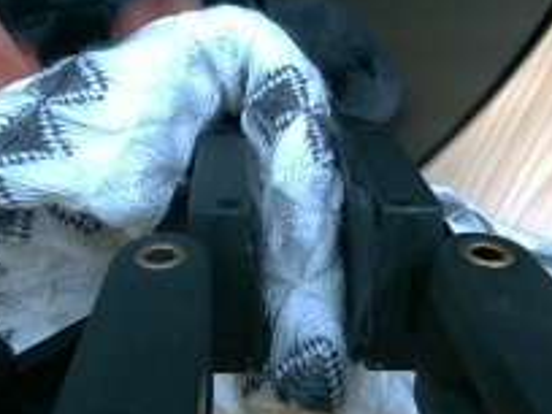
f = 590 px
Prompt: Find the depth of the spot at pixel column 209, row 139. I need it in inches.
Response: approximately 3.8 in

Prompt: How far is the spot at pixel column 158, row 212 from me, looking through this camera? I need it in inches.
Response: approximately 3.6 in

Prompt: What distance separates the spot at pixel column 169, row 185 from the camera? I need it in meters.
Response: approximately 0.092 m

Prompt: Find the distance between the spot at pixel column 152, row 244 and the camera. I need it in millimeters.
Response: approximately 75 mm

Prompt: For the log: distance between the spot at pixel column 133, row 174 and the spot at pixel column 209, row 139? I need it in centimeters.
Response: approximately 1.5 cm

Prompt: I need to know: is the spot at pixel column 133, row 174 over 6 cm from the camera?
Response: yep

